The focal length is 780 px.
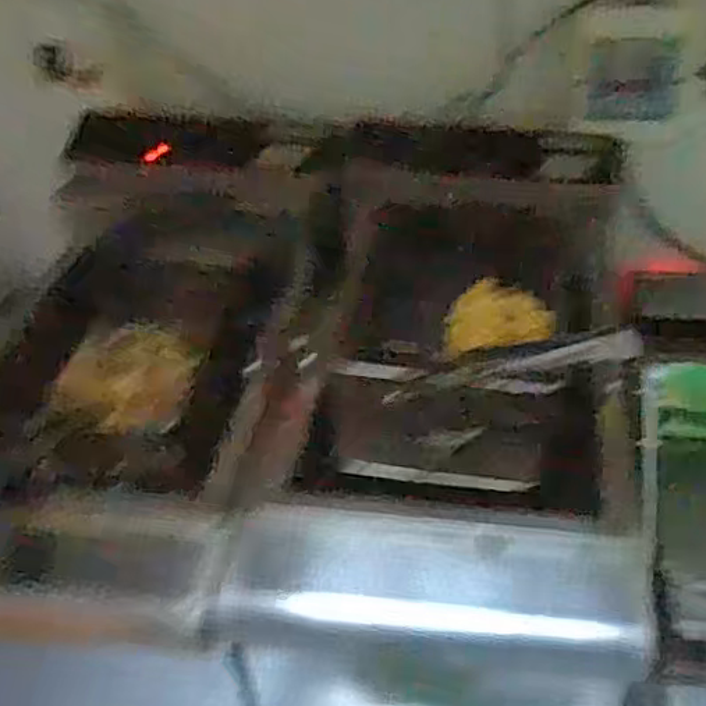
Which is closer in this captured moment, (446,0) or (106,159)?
(446,0)

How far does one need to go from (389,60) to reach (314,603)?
2.052 feet

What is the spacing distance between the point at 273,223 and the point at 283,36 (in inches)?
8.55

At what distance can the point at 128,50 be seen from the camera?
3.161 feet

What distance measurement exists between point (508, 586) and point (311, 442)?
0.743ft

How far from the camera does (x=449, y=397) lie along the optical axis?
713 mm

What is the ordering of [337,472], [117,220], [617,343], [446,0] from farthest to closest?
[117,220] > [446,0] > [337,472] > [617,343]

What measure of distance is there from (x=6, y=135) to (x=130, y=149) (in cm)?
27.2

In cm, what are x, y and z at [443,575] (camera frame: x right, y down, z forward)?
(7.3, 17.9, 61.5)

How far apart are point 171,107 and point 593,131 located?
20.18 inches

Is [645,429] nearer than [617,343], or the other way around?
[617,343]

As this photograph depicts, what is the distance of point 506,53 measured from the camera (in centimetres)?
89.6

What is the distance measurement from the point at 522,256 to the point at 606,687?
1.727ft

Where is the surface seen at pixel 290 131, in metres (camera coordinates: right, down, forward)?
(-0.074, -0.270, 0.970)

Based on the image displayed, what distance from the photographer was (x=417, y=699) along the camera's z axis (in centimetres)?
76.4

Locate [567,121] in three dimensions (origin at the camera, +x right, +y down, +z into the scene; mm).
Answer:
(262, -282, 924)

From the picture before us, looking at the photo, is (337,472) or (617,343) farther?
(337,472)

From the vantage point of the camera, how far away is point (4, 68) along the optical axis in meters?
1.072

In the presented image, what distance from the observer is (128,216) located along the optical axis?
0.971 metres

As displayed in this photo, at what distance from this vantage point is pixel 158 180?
3.210 ft

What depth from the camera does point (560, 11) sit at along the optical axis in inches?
34.13

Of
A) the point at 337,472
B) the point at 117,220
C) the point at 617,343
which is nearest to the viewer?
the point at 617,343

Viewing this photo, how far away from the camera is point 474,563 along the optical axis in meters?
0.605
